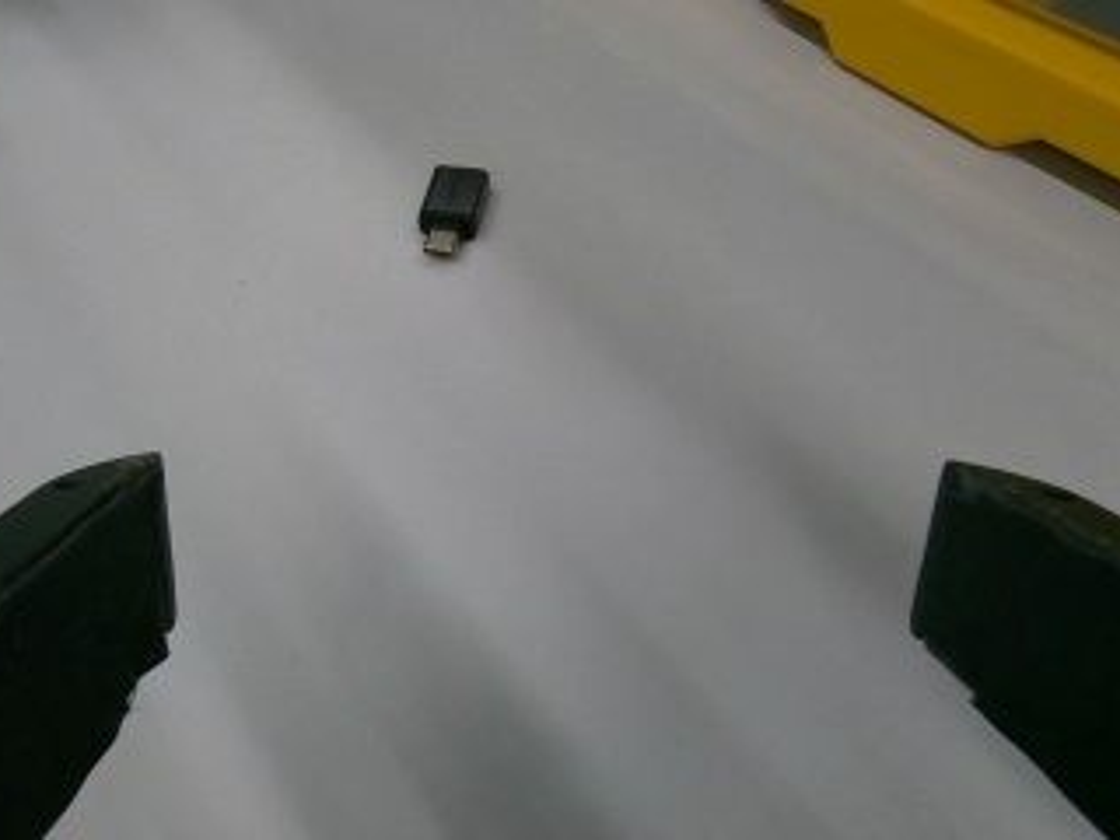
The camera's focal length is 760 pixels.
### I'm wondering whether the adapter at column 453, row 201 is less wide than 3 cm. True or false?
true

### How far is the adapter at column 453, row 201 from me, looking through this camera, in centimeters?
The adapter at column 453, row 201 lies at roughly 19 cm from the camera.

